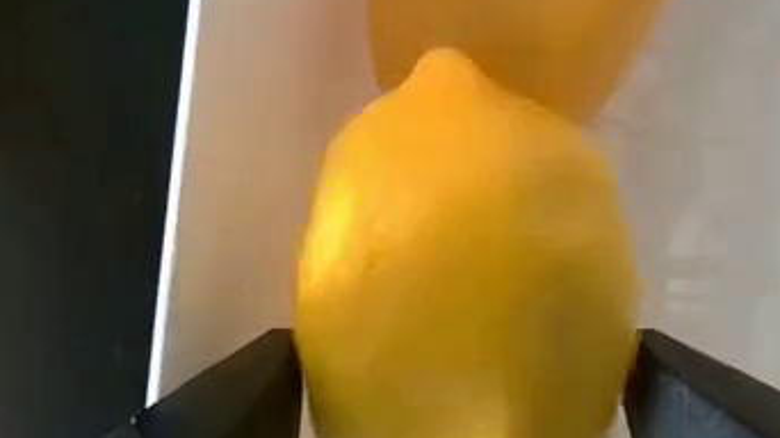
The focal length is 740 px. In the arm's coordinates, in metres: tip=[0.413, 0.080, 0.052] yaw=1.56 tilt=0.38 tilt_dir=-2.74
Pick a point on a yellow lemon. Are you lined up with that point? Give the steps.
Yellow lemon: at (464, 336)
Spot straight below the gripper: (472, 368)
Gap right in the image ≈ 0.000 m
Gap up in the image ≈ 0.007 m
Image right, in the arm's axes = (cos(yaw), sin(yaw)) = (cos(1.56), sin(1.56)) = (0.011, 1.000)
Image up, in the arm's axes = (-sin(yaw), cos(yaw)) = (-1.000, 0.011)
Move = gap right × image right + gap up × image up = 0.000 × (0.011, 1.000) + 0.007 × (-1.000, 0.011) = (-0.007, 0.000) m
Goal = tip + move = (0.413, 0.080) + (-0.007, 0.000) = (0.406, 0.080) m
Distance to move = √((-0.007)² + 0.000²) = 0.007 m
Lined up (within 0.02 m)? 0.007 < 0.02, so yes
